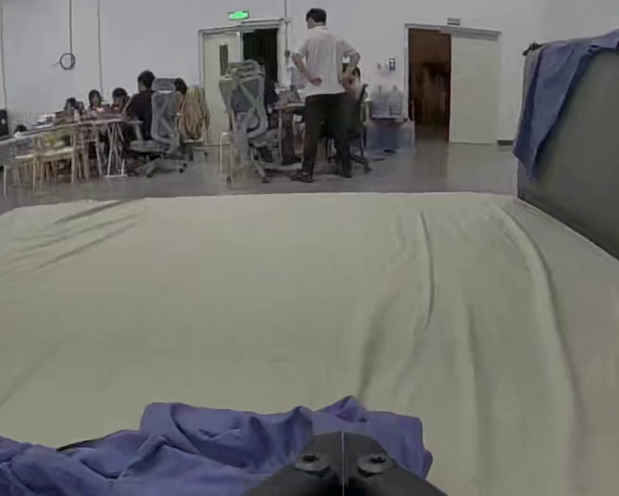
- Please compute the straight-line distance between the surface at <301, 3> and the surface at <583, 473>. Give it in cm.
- 731 cm
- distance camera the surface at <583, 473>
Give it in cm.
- 30 cm
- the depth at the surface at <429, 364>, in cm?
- 50 cm
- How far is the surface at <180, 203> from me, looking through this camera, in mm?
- 1331 mm
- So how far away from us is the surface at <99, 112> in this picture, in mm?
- 4898 mm
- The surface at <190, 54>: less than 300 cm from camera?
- no
